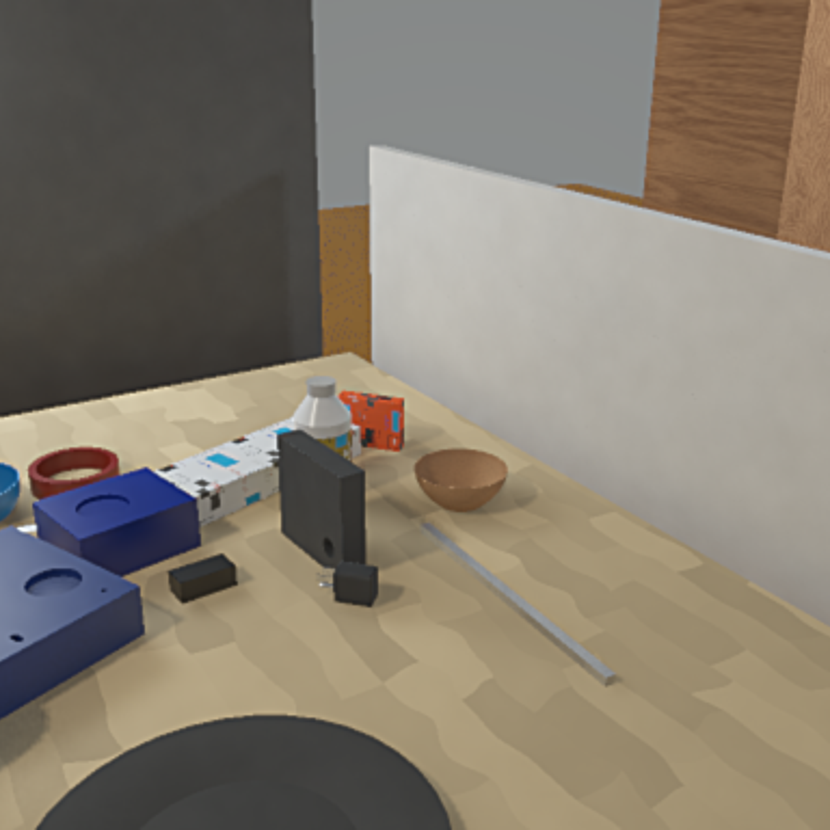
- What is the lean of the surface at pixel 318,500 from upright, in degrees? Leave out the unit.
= 0
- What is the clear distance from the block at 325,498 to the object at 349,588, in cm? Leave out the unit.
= 1.0
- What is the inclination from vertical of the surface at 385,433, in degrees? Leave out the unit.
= 0
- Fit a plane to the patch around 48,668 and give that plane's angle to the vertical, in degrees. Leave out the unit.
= 0
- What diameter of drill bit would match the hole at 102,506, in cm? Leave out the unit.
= 4.7
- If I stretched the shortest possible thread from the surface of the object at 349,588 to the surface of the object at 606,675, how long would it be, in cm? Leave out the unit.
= 9.1
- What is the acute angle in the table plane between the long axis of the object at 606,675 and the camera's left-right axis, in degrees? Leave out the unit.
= 60
